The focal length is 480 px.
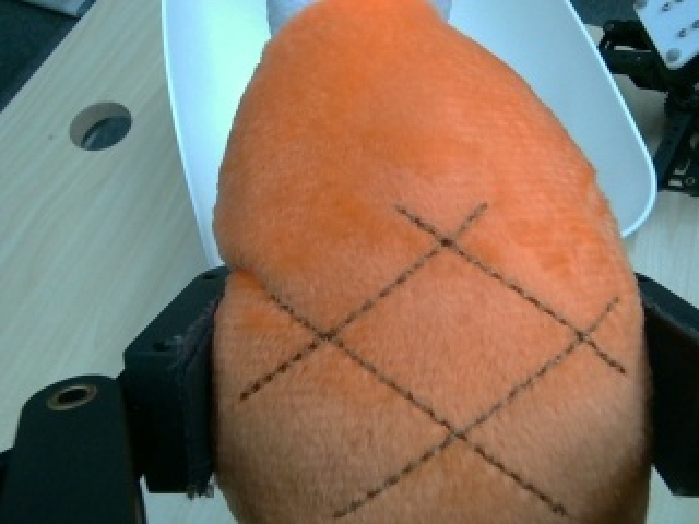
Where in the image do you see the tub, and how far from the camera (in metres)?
[566,75], 0.233 metres

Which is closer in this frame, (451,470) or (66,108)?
(451,470)

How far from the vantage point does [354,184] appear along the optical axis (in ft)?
0.225

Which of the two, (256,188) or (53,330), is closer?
(256,188)

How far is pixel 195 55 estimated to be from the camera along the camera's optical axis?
260 millimetres

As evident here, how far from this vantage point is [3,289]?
1.108 ft

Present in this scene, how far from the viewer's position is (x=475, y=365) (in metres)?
0.062

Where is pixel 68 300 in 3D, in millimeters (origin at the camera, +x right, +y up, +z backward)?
(-190, -26, -333)

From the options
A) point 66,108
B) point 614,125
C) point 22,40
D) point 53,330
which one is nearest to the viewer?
point 614,125

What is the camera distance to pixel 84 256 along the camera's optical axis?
0.345 m

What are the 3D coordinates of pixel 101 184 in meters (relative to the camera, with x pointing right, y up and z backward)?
(-0.186, 0.059, -0.368)

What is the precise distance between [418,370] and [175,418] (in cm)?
3.5

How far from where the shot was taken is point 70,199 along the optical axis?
364 millimetres

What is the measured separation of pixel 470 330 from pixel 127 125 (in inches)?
16.43

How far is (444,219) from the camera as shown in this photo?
0.215 feet

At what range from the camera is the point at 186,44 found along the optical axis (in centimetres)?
24.8
